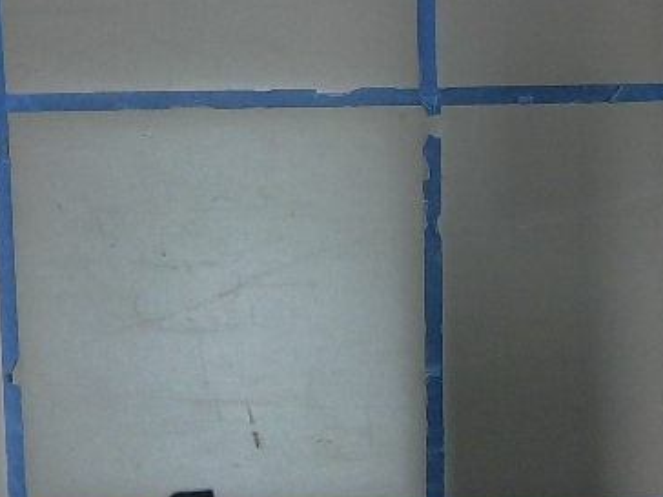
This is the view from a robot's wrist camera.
Prompt: Give me the range from the camera to pixel <450, 321>. Report lengths in cm.
Response: 47.8 cm

Prompt: For this image, determine the depth of pixel <512, 150>. Report lengths in cm.
Response: 46.1 cm

Prompt: Camera-to-pixel <144, 494> range in cm?
Response: 50.8 cm

